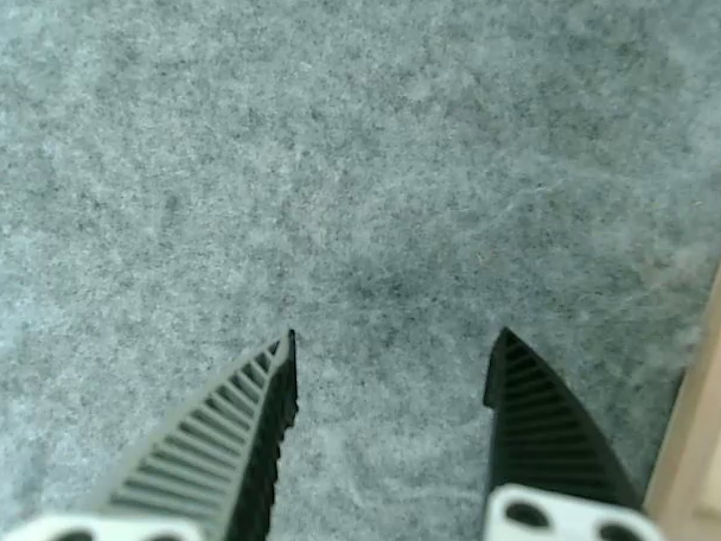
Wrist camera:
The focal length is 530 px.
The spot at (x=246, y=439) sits 9 cm from the camera.
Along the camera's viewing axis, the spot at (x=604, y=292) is 16 cm out.
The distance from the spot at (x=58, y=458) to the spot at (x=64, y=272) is 6 cm.
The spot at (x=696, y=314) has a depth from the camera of 16 cm.
